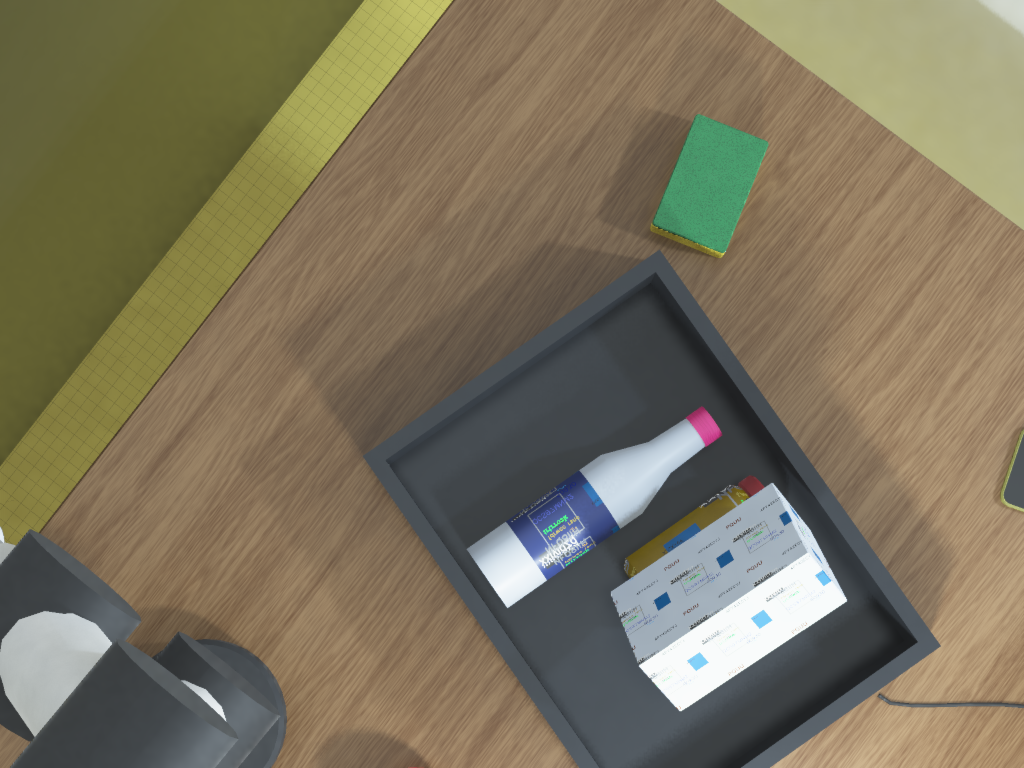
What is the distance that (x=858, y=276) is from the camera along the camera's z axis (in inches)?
85.47

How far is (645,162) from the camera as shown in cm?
217.9

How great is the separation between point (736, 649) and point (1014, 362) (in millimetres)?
383

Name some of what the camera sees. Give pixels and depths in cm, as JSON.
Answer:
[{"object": "sponge", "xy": [709, 186], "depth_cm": 213.8}, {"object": "bottle", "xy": [585, 509], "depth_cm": 209.0}]

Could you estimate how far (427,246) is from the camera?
2.17 m

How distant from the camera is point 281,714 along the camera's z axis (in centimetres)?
210.5

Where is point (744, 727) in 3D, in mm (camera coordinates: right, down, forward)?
(197, 290, 2135)

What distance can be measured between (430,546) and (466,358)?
0.18m

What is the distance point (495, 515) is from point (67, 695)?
56.3 centimetres

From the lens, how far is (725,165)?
2.14 meters

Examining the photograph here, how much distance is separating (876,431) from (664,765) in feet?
1.10

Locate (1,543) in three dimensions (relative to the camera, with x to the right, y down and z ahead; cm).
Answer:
(-37.3, 11.7, 184.7)

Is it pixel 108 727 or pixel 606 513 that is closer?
pixel 108 727

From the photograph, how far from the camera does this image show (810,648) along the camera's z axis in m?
2.14

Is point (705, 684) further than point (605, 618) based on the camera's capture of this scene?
No

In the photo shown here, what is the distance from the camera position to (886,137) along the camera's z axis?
7.156 ft

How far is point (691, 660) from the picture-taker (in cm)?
198.7
